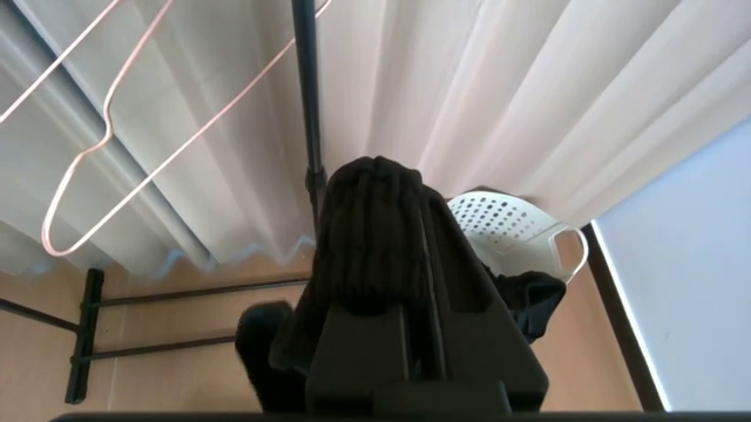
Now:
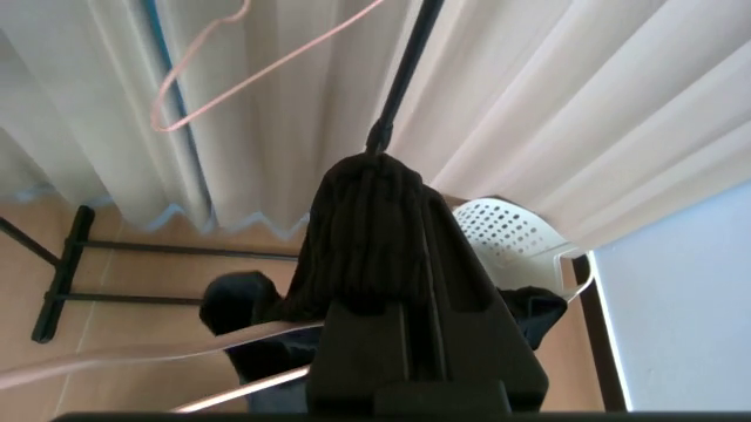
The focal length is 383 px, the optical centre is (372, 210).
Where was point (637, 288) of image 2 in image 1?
[642, 252]
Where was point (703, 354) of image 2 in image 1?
[715, 311]
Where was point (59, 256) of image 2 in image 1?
[76, 321]
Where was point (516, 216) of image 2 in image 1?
[504, 203]
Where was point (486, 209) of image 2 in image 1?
[472, 202]
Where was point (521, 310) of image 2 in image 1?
[520, 300]
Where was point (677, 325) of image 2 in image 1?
[686, 284]
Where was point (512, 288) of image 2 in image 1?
[515, 275]
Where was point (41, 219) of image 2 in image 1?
[56, 288]
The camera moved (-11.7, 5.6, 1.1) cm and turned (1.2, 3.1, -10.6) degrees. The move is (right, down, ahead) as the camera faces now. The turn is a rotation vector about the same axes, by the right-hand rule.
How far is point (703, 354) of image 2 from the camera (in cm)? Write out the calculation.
In image 1: (715, 311)
Lens distortion: small
Corrected for the turn = (715, 311) rotated by (-1.2, -3.1, 10.6) degrees = (658, 372)
Parallax in x = 658 − 703 = -45 px
Pixels from centre = 658 − 372 = 286 px
Depth = (focal length × move right − pixels from centre × move ahead) / parallax = (383 × (-11.7) − 286 × 1.1) / (-45) = (-4481.1 − 314.6) / (-45) = -4795.7 / (-45) = 106.6 cm
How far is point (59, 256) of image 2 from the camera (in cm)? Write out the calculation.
In image 1: (76, 321)
Lens distortion: small
Corrected for the turn = (76, 321) rotated by (-1.2, -3.1, 10.6) degrees = (23, 274)
Parallax in x = 23 − 59 = -36 px
Pixels from centre = 23 − 372 = -349 px
Depth = (focal length × move right − pixels from centre × move ahead) / parallax = (383 × (-11.7) − (-349) × 1.1) / (-36) = (-4481.1 − (-383.9)) / (-36) = -4097.2 / (-36) = 113.8 cm
